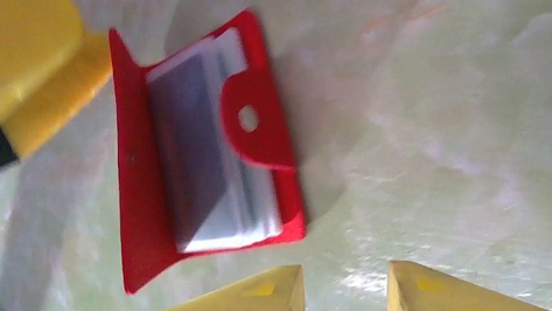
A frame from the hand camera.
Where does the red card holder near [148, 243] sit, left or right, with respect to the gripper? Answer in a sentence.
To grasp the red card holder near [148, 243], the jaws have to slide left.
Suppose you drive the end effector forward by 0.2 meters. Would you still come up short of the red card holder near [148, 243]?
nope
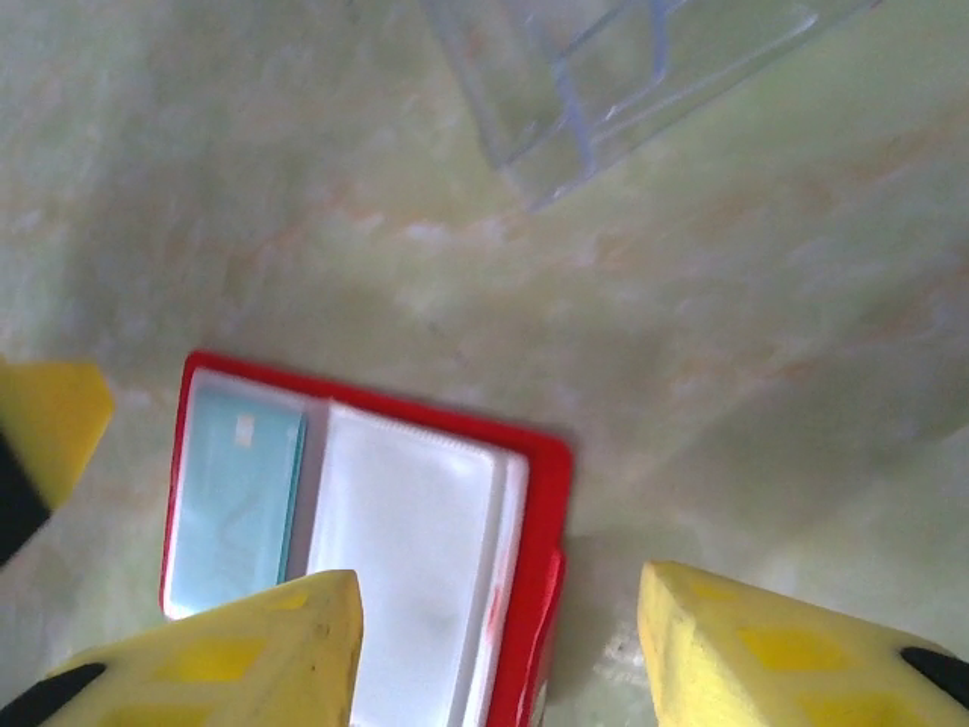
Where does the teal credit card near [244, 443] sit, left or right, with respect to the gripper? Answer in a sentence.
To grasp the teal credit card near [244, 443], the jaws have to slide left.
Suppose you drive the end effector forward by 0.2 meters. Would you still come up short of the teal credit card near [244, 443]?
nope
